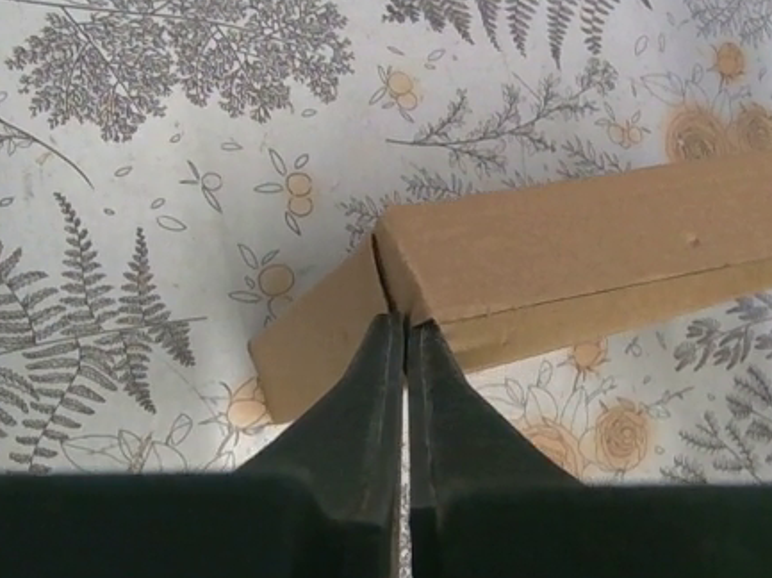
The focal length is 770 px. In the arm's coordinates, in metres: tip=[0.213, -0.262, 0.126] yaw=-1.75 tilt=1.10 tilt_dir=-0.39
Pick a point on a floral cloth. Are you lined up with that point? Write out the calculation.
Floral cloth: at (86, 45)
Spot straight below the gripper: (314, 353)
Error right in the image ≈ -0.068 m
Error up in the image ≈ 0.107 m
Image right, in the arm's axes = (cos(yaw), sin(yaw)) = (cos(-1.75), sin(-1.75)) = (-0.178, -0.984)
Image up, in the arm's axes = (-sin(yaw), cos(yaw)) = (0.984, -0.178)
Move = error right × image right + error up × image up = -0.068 × (-0.178, -0.984) + 0.107 × (0.984, -0.178) = (0.117, 0.048) m
Goal = tip + move = (0.213, -0.262) + (0.117, 0.048) = (0.330, -0.214) m
Length of the move = √(0.117² + 0.048²) = 0.126 m
Lined up (within 0.02 m)? 0.126 ≥ 0.02, so no
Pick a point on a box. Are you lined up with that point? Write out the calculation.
Box: at (542, 268)
Spot straight below the gripper: (314, 353)
Error right in the image ≈ 0.027 m
Error up in the image ≈ 0.015 m
Image right, in the arm's axes = (cos(yaw), sin(yaw)) = (cos(-1.75), sin(-1.75)) = (-0.178, -0.984)
Image up, in the arm's axes = (-sin(yaw), cos(yaw)) = (0.984, -0.178)
Move = error right × image right + error up × image up = 0.027 × (-0.178, -0.984) + 0.015 × (0.984, -0.178) = (0.010, -0.029) m
Goal = tip + move = (0.213, -0.262) + (0.010, -0.029) = (0.223, -0.291) m
Length of the move = √(0.010² + (-0.029)²) = 0.031 m
Lined up (within 0.02 m)? 0.031 ≥ 0.02, so no
